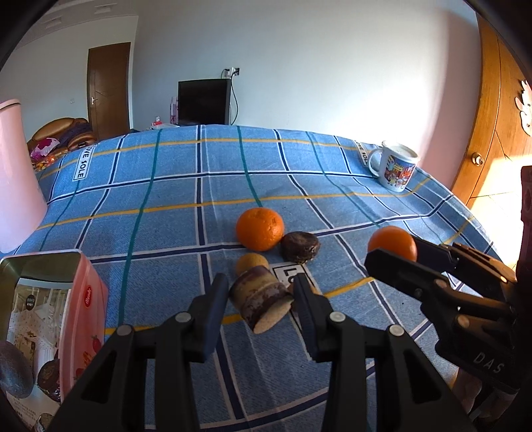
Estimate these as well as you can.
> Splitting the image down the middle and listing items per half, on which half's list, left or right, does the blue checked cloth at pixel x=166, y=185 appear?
Left
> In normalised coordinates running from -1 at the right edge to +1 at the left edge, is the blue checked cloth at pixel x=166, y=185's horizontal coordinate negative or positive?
Positive
